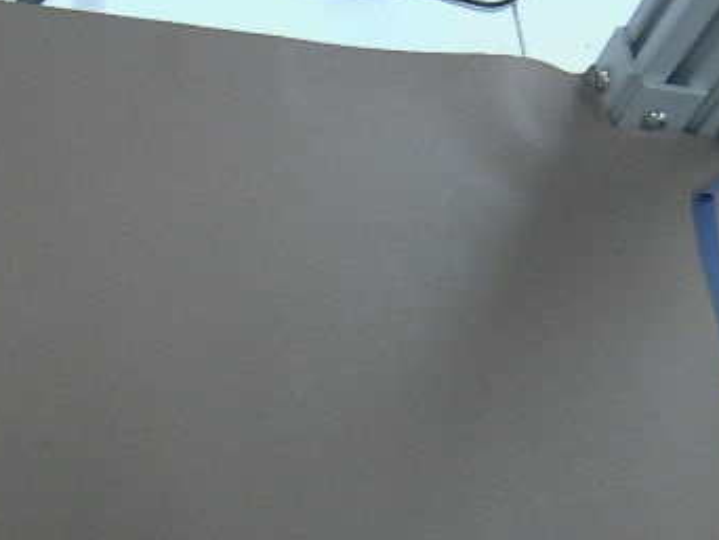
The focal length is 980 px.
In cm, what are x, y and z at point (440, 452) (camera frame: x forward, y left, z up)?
(29.6, -2.4, -5.5)

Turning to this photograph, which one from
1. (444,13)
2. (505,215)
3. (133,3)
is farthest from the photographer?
(444,13)

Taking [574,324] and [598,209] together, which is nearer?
[574,324]

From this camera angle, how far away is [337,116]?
368mm

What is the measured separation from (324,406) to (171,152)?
4.22 inches

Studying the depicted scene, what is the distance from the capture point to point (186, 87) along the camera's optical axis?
35.7 centimetres

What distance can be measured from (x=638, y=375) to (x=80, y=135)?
20.3 cm

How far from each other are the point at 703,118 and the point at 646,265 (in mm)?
75

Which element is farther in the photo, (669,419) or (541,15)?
(541,15)

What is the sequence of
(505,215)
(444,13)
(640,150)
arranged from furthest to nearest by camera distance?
1. (444,13)
2. (640,150)
3. (505,215)

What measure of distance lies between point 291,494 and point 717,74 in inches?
9.09

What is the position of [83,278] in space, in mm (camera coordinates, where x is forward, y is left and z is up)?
(299, 86, -2)

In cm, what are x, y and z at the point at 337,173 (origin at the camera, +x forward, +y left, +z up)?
(35.1, 0.8, 3.4)

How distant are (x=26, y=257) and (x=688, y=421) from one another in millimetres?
218

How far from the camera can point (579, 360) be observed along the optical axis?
1.087 feet

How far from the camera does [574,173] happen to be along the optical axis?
381 millimetres

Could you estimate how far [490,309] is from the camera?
0.333m

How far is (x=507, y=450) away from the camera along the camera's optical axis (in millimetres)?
303

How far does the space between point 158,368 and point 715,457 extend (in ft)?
0.586

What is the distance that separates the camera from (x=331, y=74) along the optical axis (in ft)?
1.244

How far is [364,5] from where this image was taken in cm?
58.9

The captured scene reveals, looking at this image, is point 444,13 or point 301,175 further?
point 444,13

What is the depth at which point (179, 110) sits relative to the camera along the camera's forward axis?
1.145 ft
